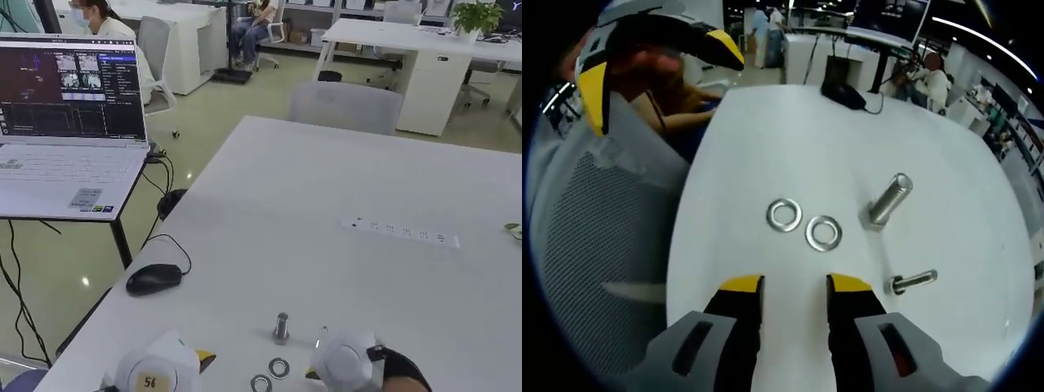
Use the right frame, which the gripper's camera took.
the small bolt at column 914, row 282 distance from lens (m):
0.099
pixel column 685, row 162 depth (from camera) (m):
0.231
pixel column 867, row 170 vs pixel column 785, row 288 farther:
pixel column 867, row 170
